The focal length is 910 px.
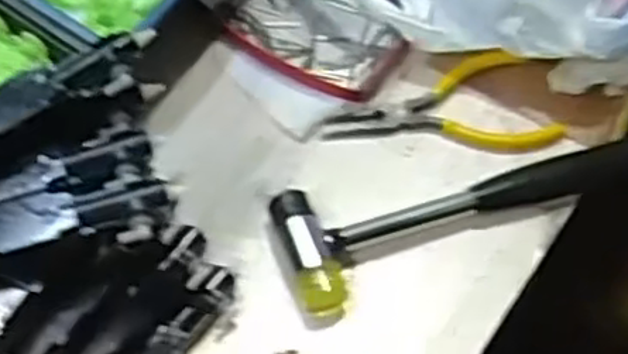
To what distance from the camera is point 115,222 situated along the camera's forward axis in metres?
0.380

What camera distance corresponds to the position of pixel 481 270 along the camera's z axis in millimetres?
481

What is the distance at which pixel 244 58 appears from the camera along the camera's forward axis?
53.4cm

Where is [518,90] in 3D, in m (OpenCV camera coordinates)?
(0.114, -0.048, 0.535)

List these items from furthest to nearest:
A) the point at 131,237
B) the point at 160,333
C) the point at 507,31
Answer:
the point at 507,31, the point at 160,333, the point at 131,237

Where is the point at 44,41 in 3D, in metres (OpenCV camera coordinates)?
(-0.142, -0.072, 0.468)

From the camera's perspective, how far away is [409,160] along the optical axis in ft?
1.671

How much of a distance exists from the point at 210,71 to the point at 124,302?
0.172 meters

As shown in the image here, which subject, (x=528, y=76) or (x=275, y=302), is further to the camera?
(x=528, y=76)

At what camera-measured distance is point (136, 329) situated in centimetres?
41.6

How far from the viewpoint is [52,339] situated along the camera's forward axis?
392mm

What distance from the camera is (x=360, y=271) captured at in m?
0.478

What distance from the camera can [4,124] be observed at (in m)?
0.374

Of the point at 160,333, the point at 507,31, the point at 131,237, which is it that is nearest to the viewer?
the point at 131,237

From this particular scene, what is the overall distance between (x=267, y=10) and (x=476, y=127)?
143mm

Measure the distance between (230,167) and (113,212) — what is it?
124 mm

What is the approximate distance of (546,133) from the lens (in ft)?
1.711

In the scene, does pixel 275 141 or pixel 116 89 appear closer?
pixel 116 89

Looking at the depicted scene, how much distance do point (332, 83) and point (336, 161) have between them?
0.051 m

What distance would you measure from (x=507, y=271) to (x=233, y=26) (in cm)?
21.2

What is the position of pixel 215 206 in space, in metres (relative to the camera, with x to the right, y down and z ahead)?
(-0.053, 0.016, 0.486)

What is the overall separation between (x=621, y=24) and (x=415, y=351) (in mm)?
194

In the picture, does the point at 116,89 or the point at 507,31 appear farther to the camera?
the point at 507,31
